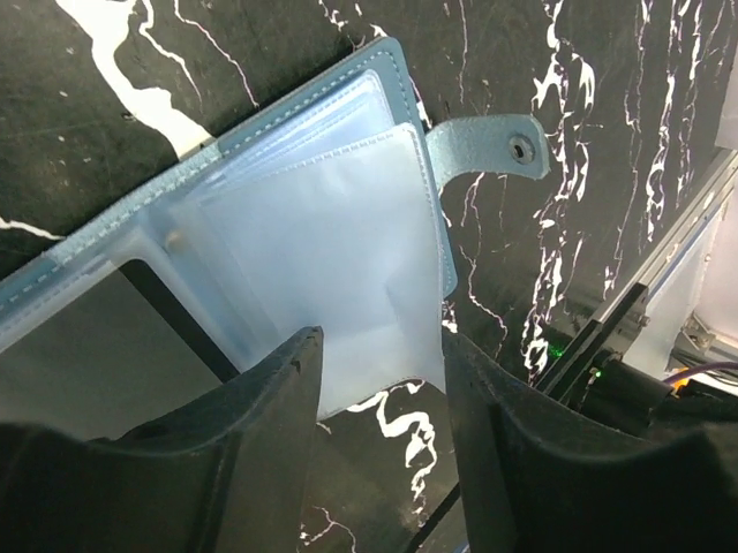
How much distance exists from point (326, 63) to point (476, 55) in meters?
0.066

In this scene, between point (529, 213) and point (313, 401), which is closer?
point (313, 401)

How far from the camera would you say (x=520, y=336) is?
0.294 meters

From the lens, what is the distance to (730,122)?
18.35 inches

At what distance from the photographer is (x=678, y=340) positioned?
64.9 cm

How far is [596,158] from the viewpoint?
0.273m

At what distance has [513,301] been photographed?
0.882ft

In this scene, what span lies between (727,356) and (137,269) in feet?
2.405

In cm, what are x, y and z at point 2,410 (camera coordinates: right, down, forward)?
(-8.2, 3.0, 11.3)

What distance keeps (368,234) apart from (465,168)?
0.049 meters

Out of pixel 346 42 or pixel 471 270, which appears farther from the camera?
pixel 471 270

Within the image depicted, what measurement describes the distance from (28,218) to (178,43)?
4.8 centimetres

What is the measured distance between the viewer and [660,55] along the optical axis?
0.279 m

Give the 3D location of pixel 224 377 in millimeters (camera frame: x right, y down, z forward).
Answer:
(-43, 30, 151)

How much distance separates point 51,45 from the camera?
0.095 meters

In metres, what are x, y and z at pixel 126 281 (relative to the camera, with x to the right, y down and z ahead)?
(-0.057, 0.001, 0.119)

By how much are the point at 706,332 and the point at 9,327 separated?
758 mm

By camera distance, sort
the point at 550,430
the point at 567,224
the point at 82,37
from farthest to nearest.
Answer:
1. the point at 567,224
2. the point at 82,37
3. the point at 550,430

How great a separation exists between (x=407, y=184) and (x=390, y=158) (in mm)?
10

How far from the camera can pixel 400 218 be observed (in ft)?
0.509

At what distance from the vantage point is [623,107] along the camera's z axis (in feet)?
0.889

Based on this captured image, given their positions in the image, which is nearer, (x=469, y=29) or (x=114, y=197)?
(x=114, y=197)

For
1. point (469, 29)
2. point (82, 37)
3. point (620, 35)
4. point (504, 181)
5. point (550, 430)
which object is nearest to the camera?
point (550, 430)
